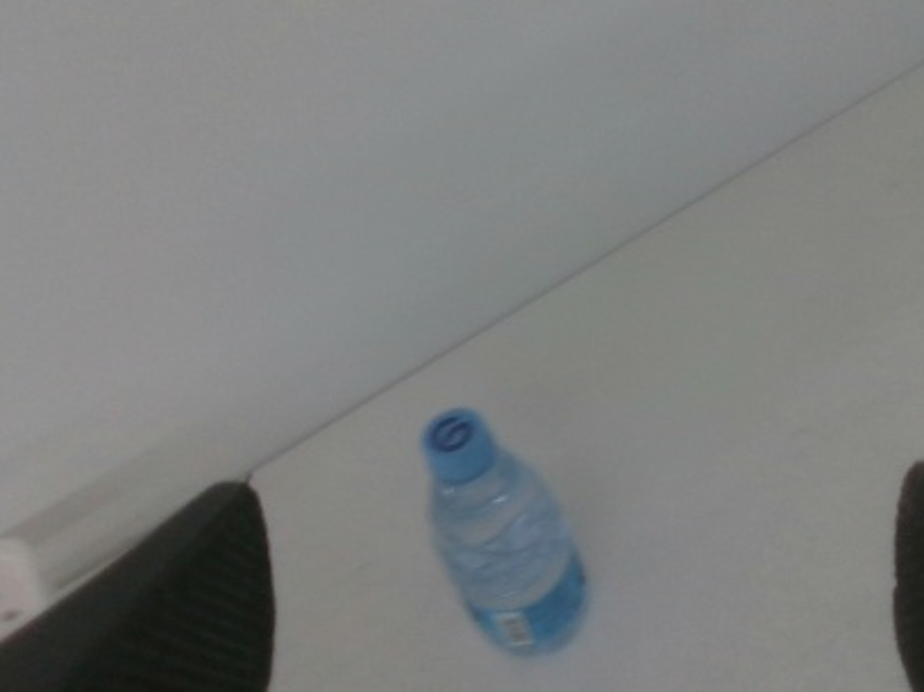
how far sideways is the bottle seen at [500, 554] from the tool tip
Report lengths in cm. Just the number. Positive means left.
2.7
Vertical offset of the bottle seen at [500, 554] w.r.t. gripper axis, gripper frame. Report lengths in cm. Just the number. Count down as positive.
22.1
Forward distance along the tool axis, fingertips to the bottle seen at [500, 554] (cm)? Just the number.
30.8
